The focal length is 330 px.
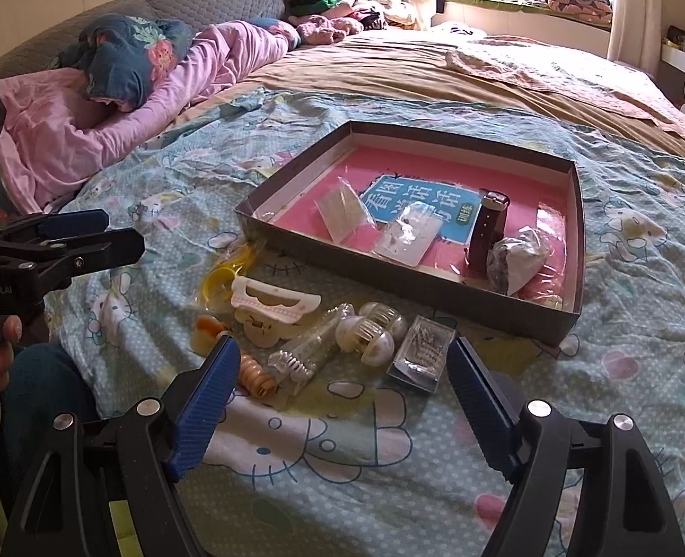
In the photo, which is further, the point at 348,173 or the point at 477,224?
the point at 348,173

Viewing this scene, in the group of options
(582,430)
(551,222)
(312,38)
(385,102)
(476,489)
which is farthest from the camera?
(312,38)

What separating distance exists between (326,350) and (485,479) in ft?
0.422

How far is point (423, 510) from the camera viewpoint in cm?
13.9

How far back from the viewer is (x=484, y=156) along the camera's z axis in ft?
1.133

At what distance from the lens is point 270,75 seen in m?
0.907

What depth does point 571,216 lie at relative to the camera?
261 mm

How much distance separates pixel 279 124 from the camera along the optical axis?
1.822 feet

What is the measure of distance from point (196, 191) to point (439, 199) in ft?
1.058

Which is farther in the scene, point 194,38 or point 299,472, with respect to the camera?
point 194,38

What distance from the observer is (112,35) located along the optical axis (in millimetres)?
444

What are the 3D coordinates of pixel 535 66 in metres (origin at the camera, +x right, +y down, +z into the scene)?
(0.594, -0.636, 0.707)

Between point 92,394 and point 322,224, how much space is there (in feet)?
0.959

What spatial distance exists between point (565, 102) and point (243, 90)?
0.865 metres

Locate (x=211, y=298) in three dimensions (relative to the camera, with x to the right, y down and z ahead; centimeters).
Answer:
(-11.0, 1.8, 25.8)

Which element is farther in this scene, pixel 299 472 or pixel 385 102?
pixel 385 102

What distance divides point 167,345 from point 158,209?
0.244 m

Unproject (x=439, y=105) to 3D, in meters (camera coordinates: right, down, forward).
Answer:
(0.182, -0.318, 0.524)

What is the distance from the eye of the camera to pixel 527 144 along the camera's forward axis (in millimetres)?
391

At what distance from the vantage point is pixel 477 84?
0.596 meters

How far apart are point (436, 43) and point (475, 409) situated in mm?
1404

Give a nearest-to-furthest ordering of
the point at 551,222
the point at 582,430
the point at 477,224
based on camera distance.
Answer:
the point at 582,430, the point at 477,224, the point at 551,222

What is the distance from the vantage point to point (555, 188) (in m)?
0.309
